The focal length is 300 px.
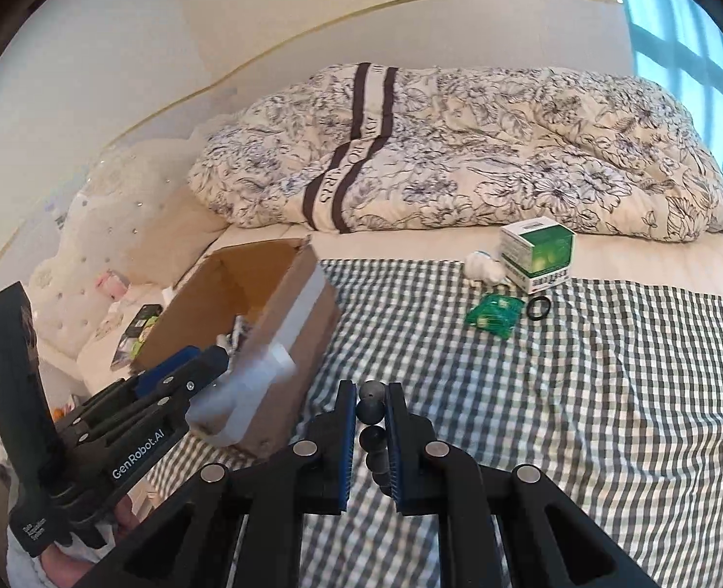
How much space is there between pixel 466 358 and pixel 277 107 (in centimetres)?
97.4

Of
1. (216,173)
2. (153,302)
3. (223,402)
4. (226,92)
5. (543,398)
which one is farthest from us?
(226,92)

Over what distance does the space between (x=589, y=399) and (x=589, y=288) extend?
17.6 centimetres

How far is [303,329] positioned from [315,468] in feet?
1.040

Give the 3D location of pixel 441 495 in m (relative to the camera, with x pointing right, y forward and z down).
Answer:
(0.018, 0.055, 0.045)

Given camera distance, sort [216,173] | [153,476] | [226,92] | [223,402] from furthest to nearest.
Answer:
1. [226,92]
2. [216,173]
3. [153,476]
4. [223,402]

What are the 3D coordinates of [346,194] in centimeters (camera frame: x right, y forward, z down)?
(-3.6, 66.5, -22.8)

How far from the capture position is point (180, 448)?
384mm

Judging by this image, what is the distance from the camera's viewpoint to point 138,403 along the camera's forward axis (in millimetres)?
112

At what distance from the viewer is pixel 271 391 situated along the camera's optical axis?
318 mm

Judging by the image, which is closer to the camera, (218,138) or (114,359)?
(114,359)

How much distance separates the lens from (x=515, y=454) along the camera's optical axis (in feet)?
0.821

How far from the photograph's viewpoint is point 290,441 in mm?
352

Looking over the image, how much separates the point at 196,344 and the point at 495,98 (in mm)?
892

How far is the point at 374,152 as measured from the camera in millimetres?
743

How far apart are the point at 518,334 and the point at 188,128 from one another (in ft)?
5.598

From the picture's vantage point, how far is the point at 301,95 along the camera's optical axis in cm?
83.6

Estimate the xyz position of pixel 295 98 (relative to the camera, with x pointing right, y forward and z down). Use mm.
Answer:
(-224, 847, -666)

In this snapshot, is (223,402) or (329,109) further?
(329,109)

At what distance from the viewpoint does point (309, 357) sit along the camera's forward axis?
38.9cm

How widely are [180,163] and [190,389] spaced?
1499 mm

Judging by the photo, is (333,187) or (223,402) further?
(333,187)

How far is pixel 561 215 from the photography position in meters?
0.425
